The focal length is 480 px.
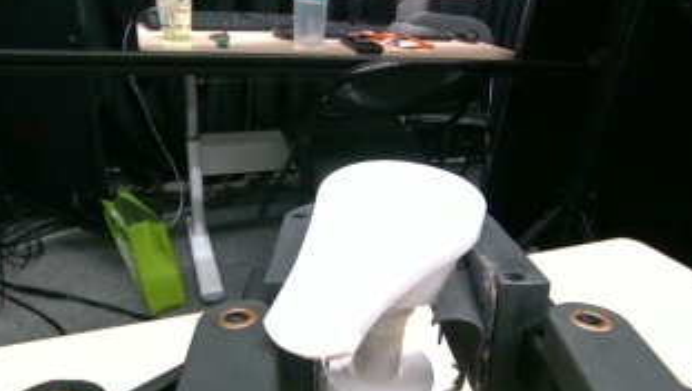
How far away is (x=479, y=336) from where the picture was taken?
0.082 metres

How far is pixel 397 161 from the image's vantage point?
4.620 ft

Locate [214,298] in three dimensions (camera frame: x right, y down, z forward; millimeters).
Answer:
(-383, 303, 1390)

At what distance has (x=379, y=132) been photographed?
1.553m

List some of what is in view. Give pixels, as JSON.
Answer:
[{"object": "white-legged desk", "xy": [205, 47]}]

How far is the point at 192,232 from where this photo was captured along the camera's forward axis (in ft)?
5.368

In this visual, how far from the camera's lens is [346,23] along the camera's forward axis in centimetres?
170.0

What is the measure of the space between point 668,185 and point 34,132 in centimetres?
189.8

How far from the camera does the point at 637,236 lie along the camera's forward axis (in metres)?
1.385

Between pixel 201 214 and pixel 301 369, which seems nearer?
pixel 301 369

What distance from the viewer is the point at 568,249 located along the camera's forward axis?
612mm

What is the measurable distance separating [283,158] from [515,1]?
1.317 m

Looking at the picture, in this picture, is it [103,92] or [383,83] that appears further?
[103,92]

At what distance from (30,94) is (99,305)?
0.698m

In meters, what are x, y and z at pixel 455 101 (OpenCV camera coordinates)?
(0.293, -0.253, 1.313)

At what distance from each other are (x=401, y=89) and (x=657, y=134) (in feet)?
2.359

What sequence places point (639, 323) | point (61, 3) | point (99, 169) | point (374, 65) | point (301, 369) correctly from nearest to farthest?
1. point (301, 369)
2. point (639, 323)
3. point (374, 65)
4. point (61, 3)
5. point (99, 169)

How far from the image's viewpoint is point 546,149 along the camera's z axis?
4.840 ft
